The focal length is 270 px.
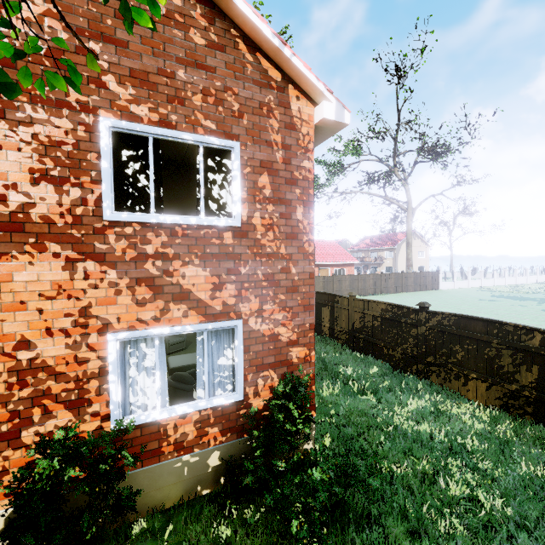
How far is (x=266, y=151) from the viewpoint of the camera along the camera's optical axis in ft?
15.8

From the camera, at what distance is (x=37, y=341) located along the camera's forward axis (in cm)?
354

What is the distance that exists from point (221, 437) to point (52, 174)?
467 cm

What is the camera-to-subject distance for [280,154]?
16.2 ft

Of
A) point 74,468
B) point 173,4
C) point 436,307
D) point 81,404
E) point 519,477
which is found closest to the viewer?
point 74,468

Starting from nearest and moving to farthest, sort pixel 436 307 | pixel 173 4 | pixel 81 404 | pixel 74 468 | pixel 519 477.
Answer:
pixel 74 468
pixel 81 404
pixel 173 4
pixel 519 477
pixel 436 307

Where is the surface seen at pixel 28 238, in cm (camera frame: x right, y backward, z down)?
(-311, -347, -44)

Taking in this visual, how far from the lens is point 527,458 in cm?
503

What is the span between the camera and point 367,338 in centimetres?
1051

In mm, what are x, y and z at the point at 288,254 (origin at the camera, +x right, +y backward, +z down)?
(293, -5074, -341)

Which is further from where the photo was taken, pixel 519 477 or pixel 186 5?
pixel 519 477

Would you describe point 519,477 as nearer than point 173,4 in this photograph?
No

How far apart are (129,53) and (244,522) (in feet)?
22.8

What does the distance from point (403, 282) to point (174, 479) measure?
32526mm

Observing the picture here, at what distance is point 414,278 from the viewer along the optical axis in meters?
32.9

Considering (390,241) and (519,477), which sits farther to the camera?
(390,241)

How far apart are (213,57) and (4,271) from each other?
4293mm

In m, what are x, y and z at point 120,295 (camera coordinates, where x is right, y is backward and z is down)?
(-2.19, -3.93, 0.33)

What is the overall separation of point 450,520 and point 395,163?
4936cm

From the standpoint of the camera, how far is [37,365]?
3547 millimetres

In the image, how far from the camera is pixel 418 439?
585 cm

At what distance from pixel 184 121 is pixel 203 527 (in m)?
5.95

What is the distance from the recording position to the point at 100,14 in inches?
146
